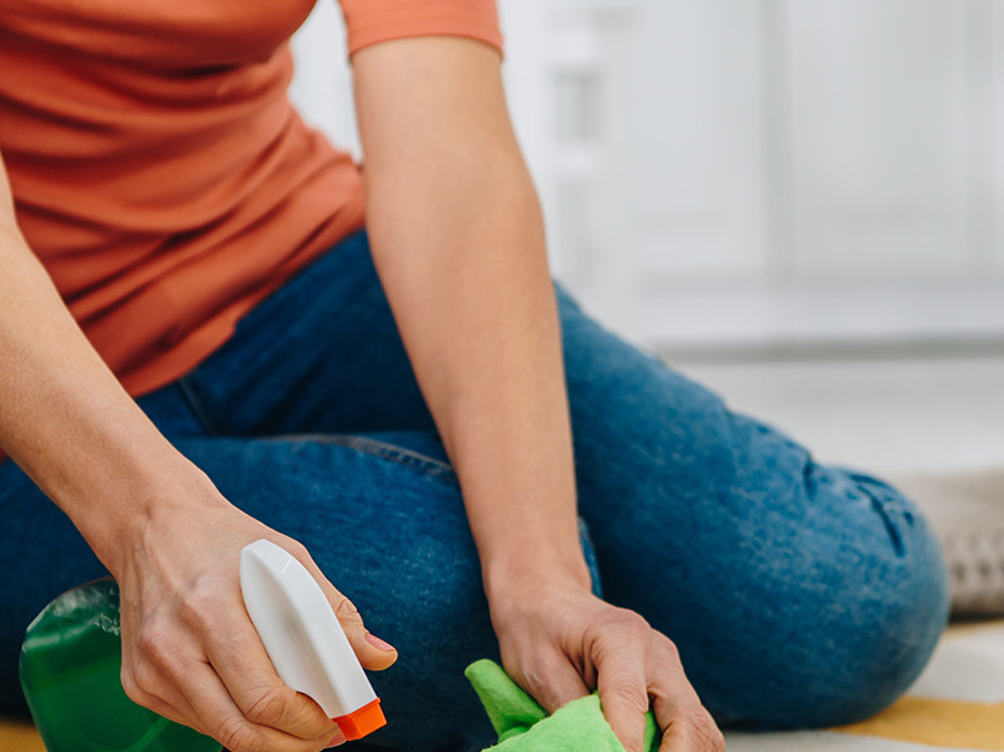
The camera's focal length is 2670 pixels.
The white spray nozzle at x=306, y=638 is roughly 0.03 m across.
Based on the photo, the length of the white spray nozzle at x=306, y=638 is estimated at 0.10 m.
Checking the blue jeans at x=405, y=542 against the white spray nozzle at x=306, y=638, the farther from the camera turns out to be the blue jeans.
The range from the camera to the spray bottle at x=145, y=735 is 1.35 m.
